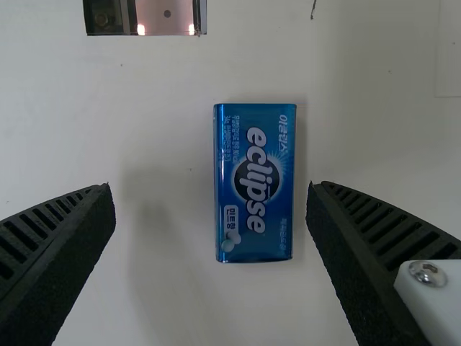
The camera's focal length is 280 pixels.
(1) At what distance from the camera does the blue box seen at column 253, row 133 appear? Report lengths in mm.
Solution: 132 mm
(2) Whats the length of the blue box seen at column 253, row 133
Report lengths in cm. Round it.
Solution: 8 cm
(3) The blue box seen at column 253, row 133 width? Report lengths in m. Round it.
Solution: 0.04 m
